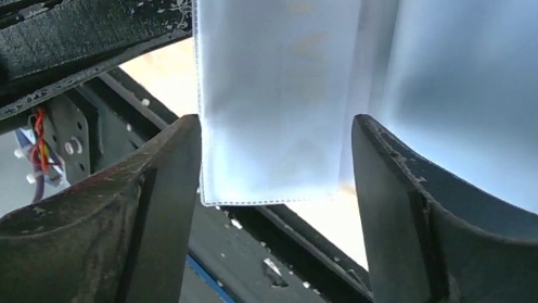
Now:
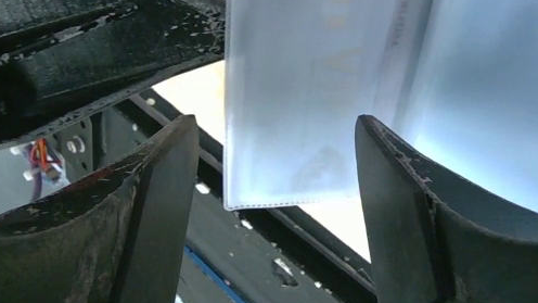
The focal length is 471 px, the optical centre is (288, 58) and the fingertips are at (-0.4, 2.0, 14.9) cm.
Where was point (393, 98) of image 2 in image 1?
[365, 87]
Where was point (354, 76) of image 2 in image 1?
[322, 64]
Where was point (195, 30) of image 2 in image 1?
[162, 7]
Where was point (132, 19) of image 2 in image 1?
out of view
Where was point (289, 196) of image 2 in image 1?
[269, 192]
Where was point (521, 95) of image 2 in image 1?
[489, 81]
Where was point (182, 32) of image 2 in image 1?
[149, 8]
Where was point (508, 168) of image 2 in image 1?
[478, 159]
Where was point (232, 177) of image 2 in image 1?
[209, 171]
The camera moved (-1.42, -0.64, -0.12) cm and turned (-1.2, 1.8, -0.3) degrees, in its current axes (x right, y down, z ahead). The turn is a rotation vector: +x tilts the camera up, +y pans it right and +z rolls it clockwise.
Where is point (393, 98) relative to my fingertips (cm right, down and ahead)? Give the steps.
Match in image 1: (365, 87)
Lens distortion: small
Corrected for the turn = (365, 87) rotated by (1.2, -1.8, 0.3) degrees = (350, 77)
Shift in x = 350 - 393 = -43 px
Pixels from centre = 350 - 288 = 62 px
Depth = (focal length * move right - pixels from centre * move ahead) / shift = (471 * (-1.42) - 62 * (-0.12)) / (-43) = (-668.82 - (-7.44)) / (-43) = -661.38 / (-43) = 15.4 cm
Right of the camera = (x - centre x) * depth / focal length = (393 - 288) * 15.4 / 471 = 3.4 cm
Down from the camera = (y - centre y) * depth / focal length = (98 - 58) * 15.4 / 471 = 1.3 cm
Offset = (right, down, depth) - fingertips = (3.4, 1.3, 15.4) - (-0.4, 2.0, 14.9) = (3.8, -0.7, 0.5) cm
Would the fingertips close on that exact spot? maybe
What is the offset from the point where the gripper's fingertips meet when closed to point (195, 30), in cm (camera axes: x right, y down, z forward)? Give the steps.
Match in image 1: (162, 7)
Lens distortion: small
Corrected for the turn = (162, 7) rotated by (1.2, -1.8, 0.3) degrees = (146, -4)
Shift in x = 146 - 195 = -49 px
Pixels from centre = 146 - 288 = -142 px
Depth = (focal length * move right - pixels from centre * move ahead) / shift = (471 * (-1.42) - (-142) * (-0.12)) / (-49) = (-668.82 - 17.04) / (-49) = -685.86 / (-49) = 14.0 cm
Right of the camera = (x - centre x) * depth / focal length = (195 - 288) * 14.0 / 471 = -2.8 cm
Down from the camera = (y - centre y) * depth / focal length = (30 - 58) * 14.0 / 471 = -0.8 cm
Offset = (right, down, depth) - fingertips = (-2.8, -0.8, 14.0) - (-0.4, 2.0, 14.9) = (-2.4, -2.8, -0.9) cm
Would the fingertips close on that exact spot? no
